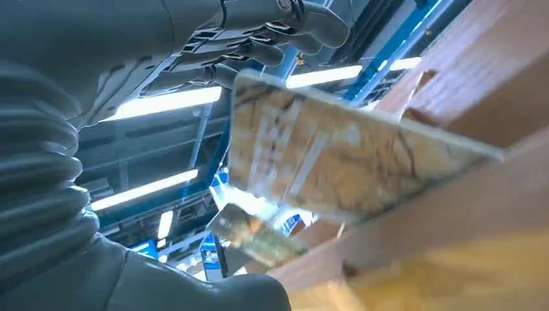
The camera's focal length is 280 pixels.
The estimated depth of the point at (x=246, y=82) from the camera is 0.06 m.
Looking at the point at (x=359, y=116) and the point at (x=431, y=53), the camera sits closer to the point at (x=359, y=116).
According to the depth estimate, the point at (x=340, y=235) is 0.11 m from the camera.
